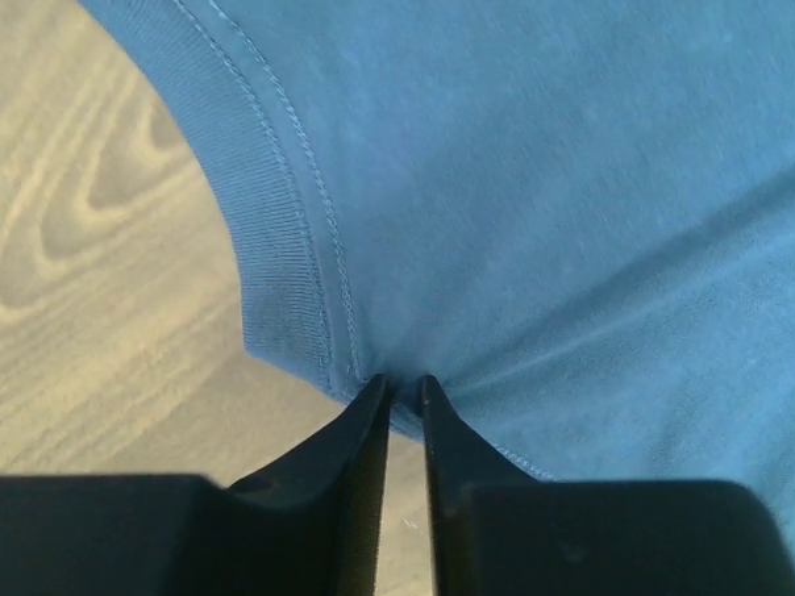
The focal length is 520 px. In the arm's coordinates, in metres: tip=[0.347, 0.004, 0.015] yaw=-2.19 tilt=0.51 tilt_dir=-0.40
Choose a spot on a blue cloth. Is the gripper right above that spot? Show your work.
Blue cloth: pixel (560, 207)
Where the gripper would land: (405, 377)
Offset right in the image ≈ 0.040 m
Offset up in the image ≈ 0.049 m
Image right, in the arm's axes = (cos(yaw), sin(yaw)) = (cos(-2.19), sin(-2.19)) = (-0.580, -0.814)
Image up, in the arm's axes = (-sin(yaw), cos(yaw)) = (0.814, -0.580)
Move = offset right × image right + offset up × image up = 0.040 × (-0.580, -0.814) + 0.049 × (0.814, -0.580) = (0.017, -0.061) m
Goal = tip + move = (0.347, 0.004) + (0.017, -0.061) = (0.364, -0.057) m
Length of the move = √(0.017² + (-0.061)²) = 0.063 m
Lined up (within 0.02 m)? 0.063 ≥ 0.02, so no
